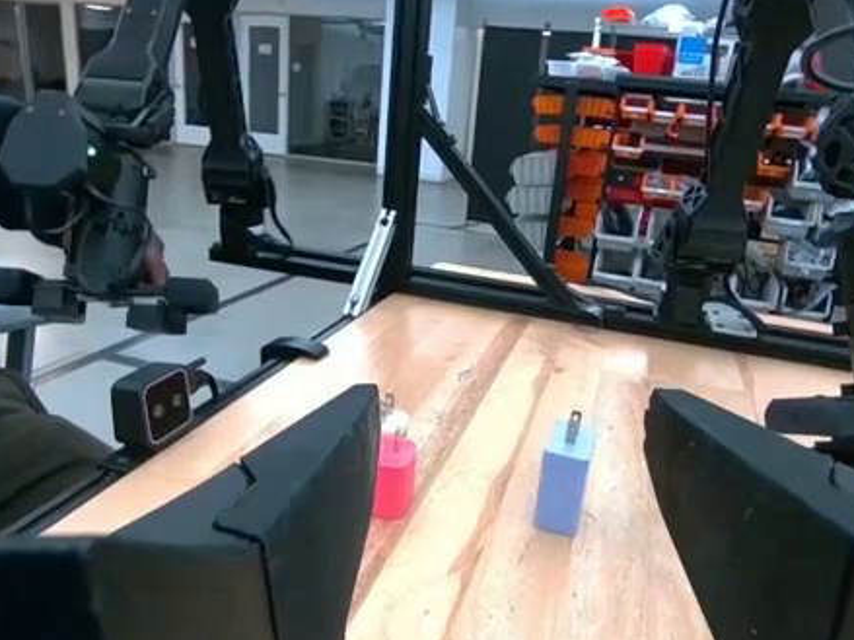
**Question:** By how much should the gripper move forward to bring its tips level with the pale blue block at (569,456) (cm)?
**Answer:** The pale blue block at (569,456) is 22.1 centimetres ahead.

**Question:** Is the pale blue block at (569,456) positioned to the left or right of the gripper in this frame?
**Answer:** Should be right.

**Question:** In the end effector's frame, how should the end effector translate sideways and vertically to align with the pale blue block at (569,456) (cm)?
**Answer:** To center the pale blue block at (569,456) on the tool axis, the gripper moves 6.1 centimetres to the right and 16.2 centimetres down.

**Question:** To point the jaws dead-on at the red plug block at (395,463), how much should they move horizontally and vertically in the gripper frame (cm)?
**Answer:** The sideways and vertical offset from the gripper's axis to the red plug block at (395,463) is 4.2 centimetres to the left and 17.2 centimetres down.

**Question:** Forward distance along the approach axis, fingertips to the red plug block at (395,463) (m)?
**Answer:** About 0.229 metres along the axis.

